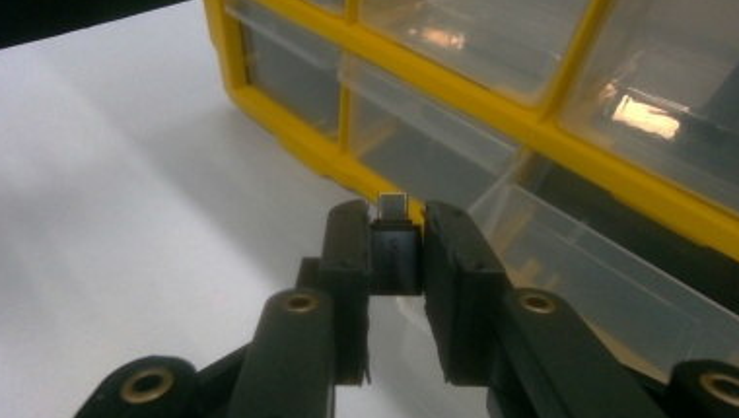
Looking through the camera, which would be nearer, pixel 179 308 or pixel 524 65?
pixel 524 65

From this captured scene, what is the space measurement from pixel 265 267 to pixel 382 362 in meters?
0.093

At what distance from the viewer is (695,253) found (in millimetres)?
176

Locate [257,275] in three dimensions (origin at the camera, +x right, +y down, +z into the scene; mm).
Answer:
(-70, 41, 263)

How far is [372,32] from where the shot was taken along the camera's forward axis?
0.771ft

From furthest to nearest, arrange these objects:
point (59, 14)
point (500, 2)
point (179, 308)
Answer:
point (59, 14)
point (179, 308)
point (500, 2)

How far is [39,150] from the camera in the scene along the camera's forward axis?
31.8 centimetres

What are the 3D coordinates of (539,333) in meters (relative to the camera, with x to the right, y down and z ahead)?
(0.025, 0.018, 0.063)

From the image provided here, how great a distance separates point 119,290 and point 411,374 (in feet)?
0.580

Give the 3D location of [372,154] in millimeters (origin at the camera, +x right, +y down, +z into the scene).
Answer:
(2, -37, 291)

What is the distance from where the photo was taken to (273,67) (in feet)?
1.060

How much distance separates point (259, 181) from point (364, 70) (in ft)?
0.407

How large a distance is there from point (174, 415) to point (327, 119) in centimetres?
27.3

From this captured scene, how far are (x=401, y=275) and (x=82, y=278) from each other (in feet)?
0.789

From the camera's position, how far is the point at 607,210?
19.2cm

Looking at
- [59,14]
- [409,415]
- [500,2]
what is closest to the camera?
[500,2]

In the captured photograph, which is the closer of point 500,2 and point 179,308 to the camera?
point 500,2

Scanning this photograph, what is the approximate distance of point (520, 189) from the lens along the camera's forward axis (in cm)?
18.8

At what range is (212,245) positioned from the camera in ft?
0.897

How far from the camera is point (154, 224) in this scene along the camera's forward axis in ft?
0.922

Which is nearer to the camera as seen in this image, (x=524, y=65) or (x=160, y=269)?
(x=524, y=65)

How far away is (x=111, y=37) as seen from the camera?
1.427 feet

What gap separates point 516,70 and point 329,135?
0.515 feet
